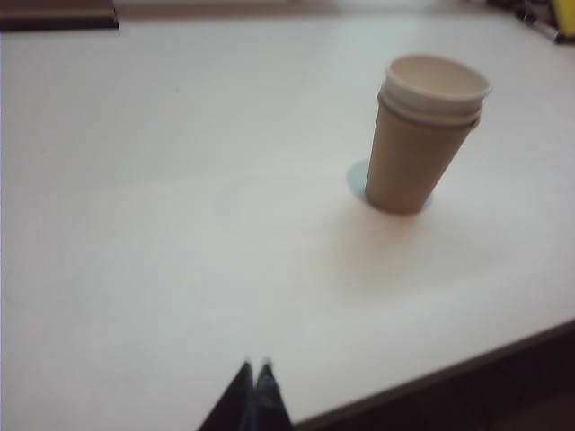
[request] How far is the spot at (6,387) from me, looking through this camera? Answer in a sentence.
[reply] The camera sees the spot at (6,387) at a depth of 217 mm.
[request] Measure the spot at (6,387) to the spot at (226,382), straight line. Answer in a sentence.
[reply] The vector from the spot at (6,387) to the spot at (226,382) has a length of 116 mm.
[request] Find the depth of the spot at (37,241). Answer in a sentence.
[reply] Relative to the camera, the spot at (37,241) sits at a depth of 290 mm.
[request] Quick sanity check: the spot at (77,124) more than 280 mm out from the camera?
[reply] yes
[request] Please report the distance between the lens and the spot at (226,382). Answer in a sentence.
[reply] Looking through the camera, the spot at (226,382) is about 232 mm away.
